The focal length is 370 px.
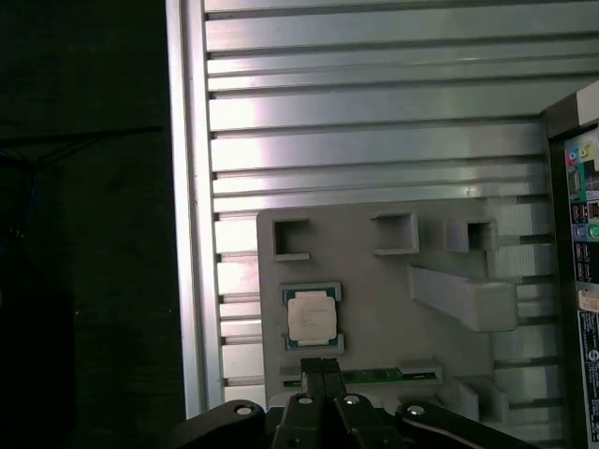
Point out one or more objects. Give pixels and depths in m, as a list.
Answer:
- fixture (374, 309): 0.351 m
- case (581, 233): 0.331 m

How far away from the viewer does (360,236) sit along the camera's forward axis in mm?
353

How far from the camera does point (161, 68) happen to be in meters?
1.207

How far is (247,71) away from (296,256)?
0.192 meters

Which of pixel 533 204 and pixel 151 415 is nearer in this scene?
pixel 533 204

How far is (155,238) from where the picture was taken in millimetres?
1186

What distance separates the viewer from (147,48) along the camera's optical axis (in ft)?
3.972

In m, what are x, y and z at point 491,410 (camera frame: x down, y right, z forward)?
(0.158, 0.168, 0.319)

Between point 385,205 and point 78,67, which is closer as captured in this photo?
point 385,205

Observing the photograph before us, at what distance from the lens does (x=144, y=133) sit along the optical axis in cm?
119.6

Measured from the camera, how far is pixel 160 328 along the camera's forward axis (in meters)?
1.175

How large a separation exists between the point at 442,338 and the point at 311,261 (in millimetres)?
144

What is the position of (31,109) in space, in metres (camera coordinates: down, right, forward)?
(-0.389, -0.874, 1.205)

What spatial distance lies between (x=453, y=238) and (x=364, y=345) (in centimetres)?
12.8

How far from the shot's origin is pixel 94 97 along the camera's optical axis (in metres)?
1.203

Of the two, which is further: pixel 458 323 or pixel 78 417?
pixel 78 417

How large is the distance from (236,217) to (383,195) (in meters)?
0.144

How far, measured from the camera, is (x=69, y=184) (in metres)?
1.191
